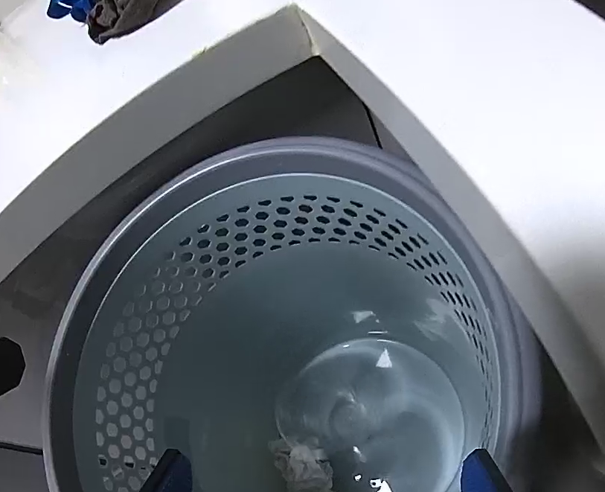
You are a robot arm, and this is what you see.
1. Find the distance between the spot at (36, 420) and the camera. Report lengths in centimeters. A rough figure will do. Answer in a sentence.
Judging by eye, the spot at (36, 420) is 41 cm from the camera.
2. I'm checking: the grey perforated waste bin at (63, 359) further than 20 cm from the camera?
Yep.
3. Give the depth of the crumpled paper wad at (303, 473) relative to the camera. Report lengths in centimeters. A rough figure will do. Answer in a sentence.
The crumpled paper wad at (303, 473) is at a depth of 37 cm.
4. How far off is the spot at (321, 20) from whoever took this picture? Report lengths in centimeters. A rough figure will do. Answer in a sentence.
In this image, the depth of the spot at (321, 20) is roughly 18 cm.
